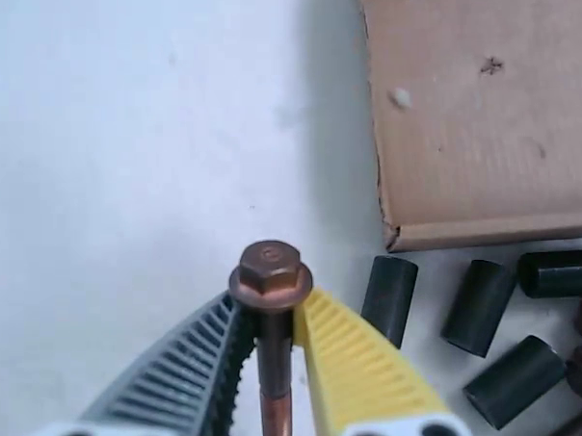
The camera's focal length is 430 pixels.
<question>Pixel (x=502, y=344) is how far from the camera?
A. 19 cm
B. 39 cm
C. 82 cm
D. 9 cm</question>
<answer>A</answer>
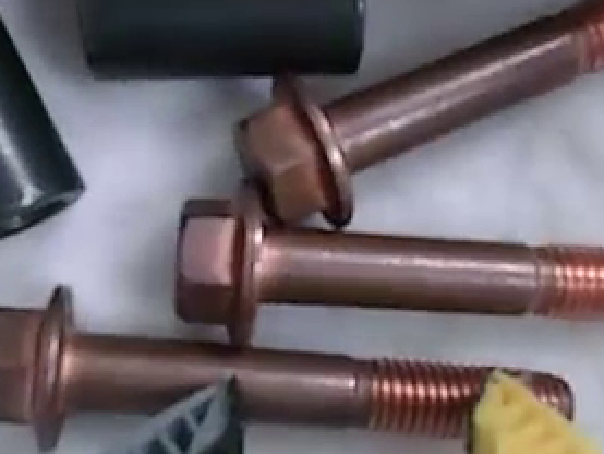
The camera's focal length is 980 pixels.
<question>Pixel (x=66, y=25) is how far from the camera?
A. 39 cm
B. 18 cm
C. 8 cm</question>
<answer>B</answer>
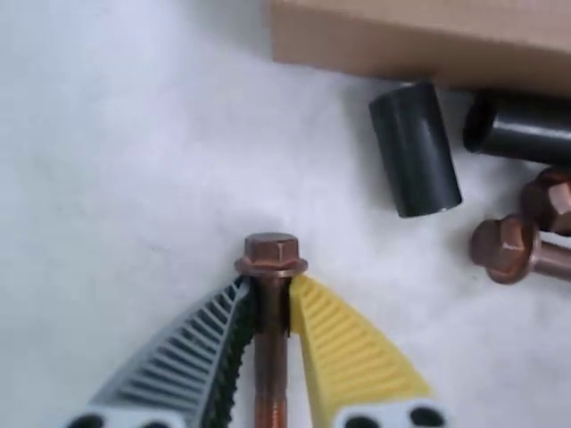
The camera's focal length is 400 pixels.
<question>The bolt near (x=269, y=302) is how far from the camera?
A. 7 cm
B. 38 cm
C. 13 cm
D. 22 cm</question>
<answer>C</answer>
